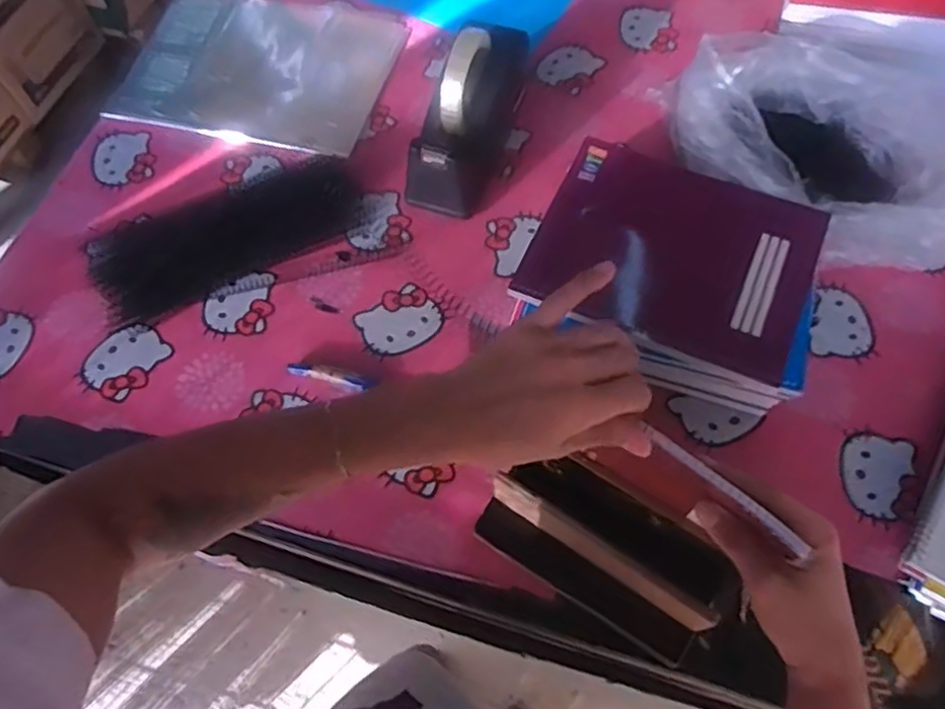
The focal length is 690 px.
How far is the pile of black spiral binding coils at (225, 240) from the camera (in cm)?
73.4
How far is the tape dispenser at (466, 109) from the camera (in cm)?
73.7
